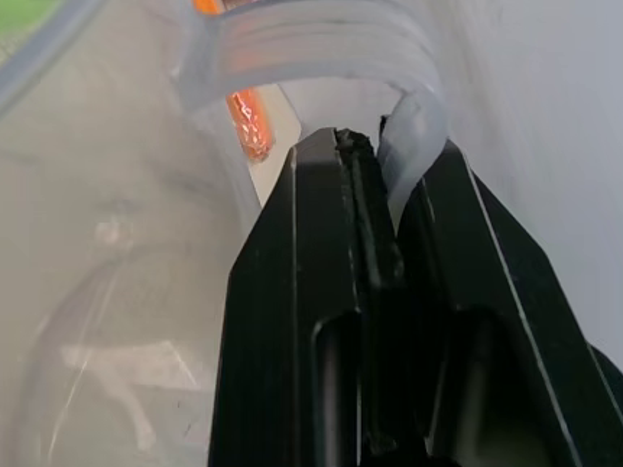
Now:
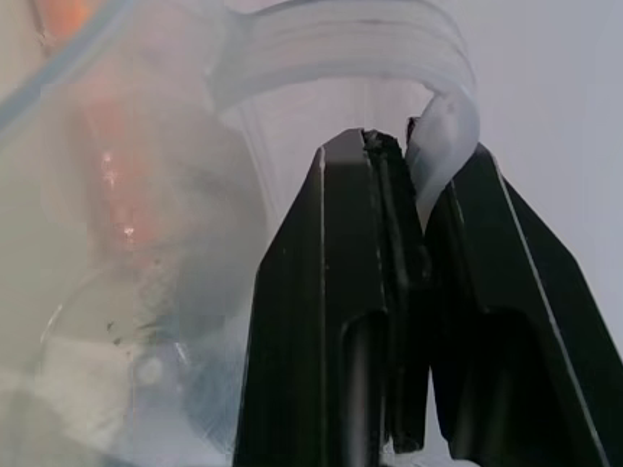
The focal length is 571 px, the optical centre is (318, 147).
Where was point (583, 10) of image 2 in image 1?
out of view
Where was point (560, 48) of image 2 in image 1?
out of view
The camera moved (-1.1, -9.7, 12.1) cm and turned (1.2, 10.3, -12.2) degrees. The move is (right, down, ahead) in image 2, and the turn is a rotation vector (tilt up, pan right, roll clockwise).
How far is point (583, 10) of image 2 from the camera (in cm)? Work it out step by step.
Match in image 1: out of view, so can't triangulate
Depth ≈ 52.2 cm
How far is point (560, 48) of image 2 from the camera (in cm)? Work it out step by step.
Match in image 1: out of view, so can't triangulate
Depth ≈ 53.2 cm
